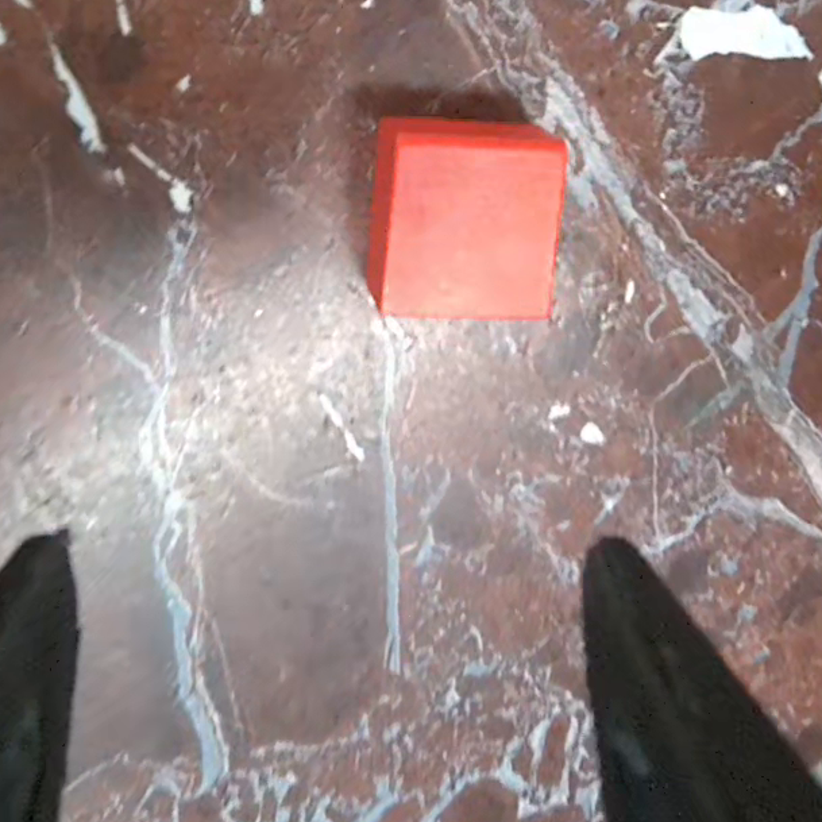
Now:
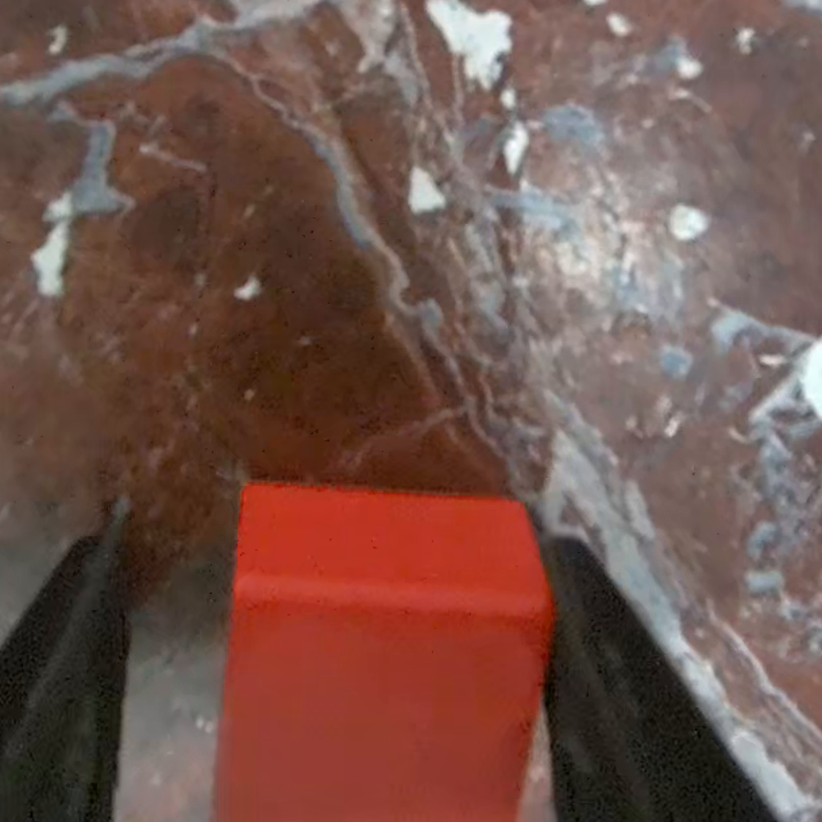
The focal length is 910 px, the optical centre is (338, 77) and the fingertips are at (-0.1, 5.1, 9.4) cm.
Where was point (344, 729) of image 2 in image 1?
[453, 222]
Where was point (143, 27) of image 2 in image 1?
out of view
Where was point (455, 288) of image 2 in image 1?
out of view
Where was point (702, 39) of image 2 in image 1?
out of view
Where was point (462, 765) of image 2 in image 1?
[518, 245]
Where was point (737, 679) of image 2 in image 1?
[668, 234]
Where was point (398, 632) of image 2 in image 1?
[477, 160]
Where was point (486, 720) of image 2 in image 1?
[529, 212]
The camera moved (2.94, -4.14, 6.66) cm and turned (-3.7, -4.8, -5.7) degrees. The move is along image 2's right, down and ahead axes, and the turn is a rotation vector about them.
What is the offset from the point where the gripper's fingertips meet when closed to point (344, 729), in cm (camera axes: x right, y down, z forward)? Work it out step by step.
Match in image 1: (453, 222)
Lens distortion: small
Corrected for the turn = (453, 222) rotated by (3.7, 4.8, 5.7) degrees = (518, 178)
Shift in y = 178 - 729 = -551 px
Pixels from centre = 178 - 77 = 101 px
Depth = (focal length * move down - pixels from centre * move ahead) / shift = (910 * (-4.14) - 101 * 6.66) / (-551) = (-3767.4 - 672.66) / (-551) = -4440.06 / (-551) = 8.1 cm
Right of the camera: about 0.1 cm
Down from the camera: about 5.4 cm
Offset = (right, down, depth) - fingertips = (0.1, 5.4, 8.1) - (-0.1, 5.1, 9.4) = (0.2, 0.3, -1.3) cm
Between the fingers? yes
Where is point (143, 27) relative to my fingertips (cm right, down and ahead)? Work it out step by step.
Match in image 1: out of view, so can't triangulate
Depth by eye: about 8.6 cm
Right of the camera = (x - centre x) * depth / focal length = (143 - 338) * 8.6 / 910 = -1.8 cm
Down from the camera = (y - centre y) * depth / focal length = (27 - 77) * 8.6 / 910 = -0.5 cm
Offset = (right, down, depth) - fingertips = (-1.8, -0.5, 8.6) - (-0.1, 5.1, 9.4) = (-1.7, -5.6, -0.8) cm
Between the fingers? no
